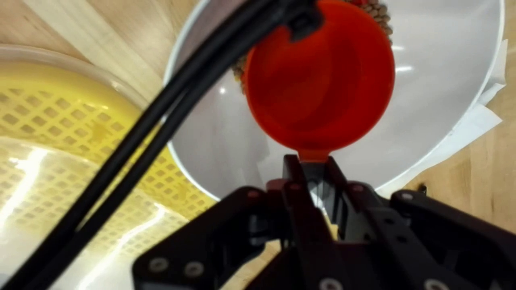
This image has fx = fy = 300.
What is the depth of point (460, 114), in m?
0.181
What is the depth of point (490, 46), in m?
0.157
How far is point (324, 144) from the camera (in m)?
0.179
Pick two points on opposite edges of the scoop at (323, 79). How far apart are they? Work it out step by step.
Actual size ≈ 8.0 cm
Edges: (258, 123), (387, 38)
Size in pixels = √((387 − 258)² + (123 − 38)²) = 154 px
